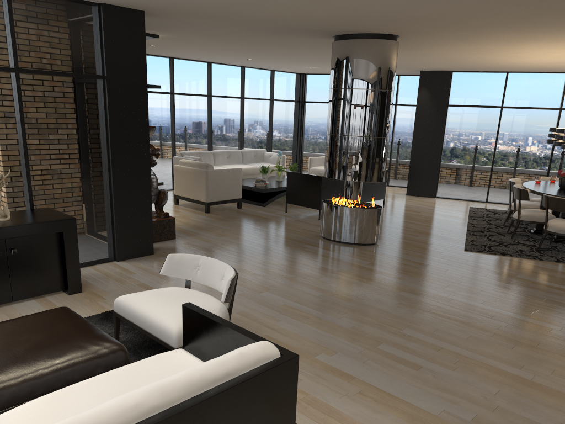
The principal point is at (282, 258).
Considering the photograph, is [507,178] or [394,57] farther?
[507,178]

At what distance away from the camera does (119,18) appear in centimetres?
507

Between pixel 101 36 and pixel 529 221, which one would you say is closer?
pixel 101 36

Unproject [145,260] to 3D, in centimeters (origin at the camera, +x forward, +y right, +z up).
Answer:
(578, -162, -3)

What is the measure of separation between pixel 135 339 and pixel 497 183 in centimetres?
932

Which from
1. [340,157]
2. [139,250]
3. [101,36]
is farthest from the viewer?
[340,157]

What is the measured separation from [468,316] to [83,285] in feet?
12.4

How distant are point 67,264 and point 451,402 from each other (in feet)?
11.6

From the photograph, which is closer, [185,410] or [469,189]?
[185,410]

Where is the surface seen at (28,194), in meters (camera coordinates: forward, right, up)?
(4.87, -2.53, 0.64)

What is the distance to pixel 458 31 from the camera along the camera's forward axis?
18.6 feet

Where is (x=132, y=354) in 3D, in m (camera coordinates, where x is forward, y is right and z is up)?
(3.57, -1.10, -0.70)

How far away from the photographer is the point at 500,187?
10686mm

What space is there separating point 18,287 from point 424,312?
12.2 ft

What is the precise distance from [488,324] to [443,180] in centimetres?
736

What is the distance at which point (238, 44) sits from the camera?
7626 millimetres

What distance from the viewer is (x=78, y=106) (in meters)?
5.08

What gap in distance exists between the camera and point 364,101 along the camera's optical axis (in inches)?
248

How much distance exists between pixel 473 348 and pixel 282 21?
13.4 ft

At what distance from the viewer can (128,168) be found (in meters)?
5.53

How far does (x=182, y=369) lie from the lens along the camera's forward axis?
8.00 feet

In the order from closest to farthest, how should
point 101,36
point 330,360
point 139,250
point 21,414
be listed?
point 21,414, point 330,360, point 101,36, point 139,250

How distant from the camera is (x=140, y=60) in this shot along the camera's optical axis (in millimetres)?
5343
